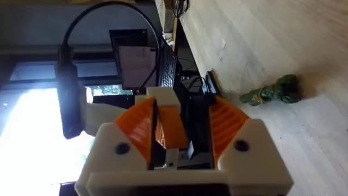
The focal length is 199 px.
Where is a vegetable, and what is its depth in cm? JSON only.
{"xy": [273, 92], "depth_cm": 24.7}
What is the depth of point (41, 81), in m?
3.276
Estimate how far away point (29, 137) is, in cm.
269.8
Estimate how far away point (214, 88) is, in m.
0.488
